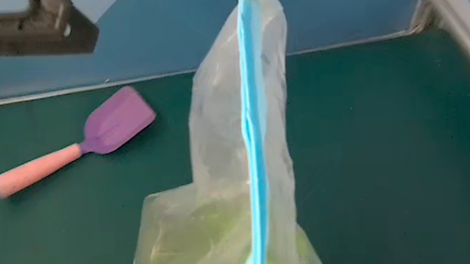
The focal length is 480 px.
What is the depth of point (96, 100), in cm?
68.9
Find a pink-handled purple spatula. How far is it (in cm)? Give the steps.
Location: (123, 115)
Opposite edges: (6, 197), (144, 101)
Span in pixels = sqrt((144 - 6)^2 + (197 - 101)^2) = 168 px
True span ≈ 20.7 cm
Depth = focal length * true span / span in pixels = 480 * 20.7 / 168 = 59.1 cm
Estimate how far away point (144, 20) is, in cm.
66.5
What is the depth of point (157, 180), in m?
0.60
